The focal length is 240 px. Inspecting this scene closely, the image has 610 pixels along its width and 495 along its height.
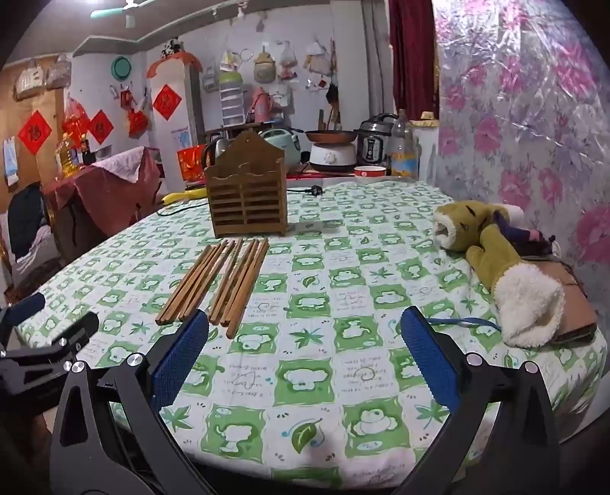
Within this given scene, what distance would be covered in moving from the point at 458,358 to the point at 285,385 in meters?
0.133

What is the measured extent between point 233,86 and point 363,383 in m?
2.513

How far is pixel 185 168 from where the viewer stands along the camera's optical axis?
201.1 cm

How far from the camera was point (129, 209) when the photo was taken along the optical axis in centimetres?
152.9

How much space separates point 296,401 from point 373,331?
0.098 m

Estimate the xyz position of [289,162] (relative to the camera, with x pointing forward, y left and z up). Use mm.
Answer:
(1052, 75, 384)

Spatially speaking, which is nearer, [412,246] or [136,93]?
[412,246]

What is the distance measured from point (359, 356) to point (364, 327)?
3.7 cm

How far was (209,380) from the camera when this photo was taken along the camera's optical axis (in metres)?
0.156

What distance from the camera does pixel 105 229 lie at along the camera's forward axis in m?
1.255

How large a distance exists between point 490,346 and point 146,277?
0.450 m

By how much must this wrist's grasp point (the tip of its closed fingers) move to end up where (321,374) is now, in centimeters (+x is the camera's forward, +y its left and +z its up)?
(3.5, -1.2, -6.6)

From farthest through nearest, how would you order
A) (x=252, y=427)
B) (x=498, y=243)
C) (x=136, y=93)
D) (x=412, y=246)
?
1. (x=136, y=93)
2. (x=412, y=246)
3. (x=498, y=243)
4. (x=252, y=427)

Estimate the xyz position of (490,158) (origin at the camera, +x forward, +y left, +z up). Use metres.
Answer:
(0.438, -0.480, 0.222)

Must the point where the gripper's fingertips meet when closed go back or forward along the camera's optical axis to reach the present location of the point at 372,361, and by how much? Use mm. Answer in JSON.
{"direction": "forward", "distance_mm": 41}

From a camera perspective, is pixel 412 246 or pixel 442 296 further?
pixel 412 246

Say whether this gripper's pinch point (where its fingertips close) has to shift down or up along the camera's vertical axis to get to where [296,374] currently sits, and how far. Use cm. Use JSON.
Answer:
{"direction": "down", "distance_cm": 6.7}

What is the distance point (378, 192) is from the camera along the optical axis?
26.68 inches

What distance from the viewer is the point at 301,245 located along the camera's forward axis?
37.8 centimetres

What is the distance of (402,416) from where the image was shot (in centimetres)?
11.9

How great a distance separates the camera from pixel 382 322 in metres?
0.210

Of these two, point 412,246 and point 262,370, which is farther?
point 412,246

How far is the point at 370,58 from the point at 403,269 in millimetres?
2486

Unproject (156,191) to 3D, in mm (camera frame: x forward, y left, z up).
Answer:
(2495, 1886, 662)

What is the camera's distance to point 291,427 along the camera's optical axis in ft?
0.396

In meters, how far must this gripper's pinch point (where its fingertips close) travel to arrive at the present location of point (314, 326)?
0.095

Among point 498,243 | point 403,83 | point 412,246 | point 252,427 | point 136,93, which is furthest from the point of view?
point 136,93
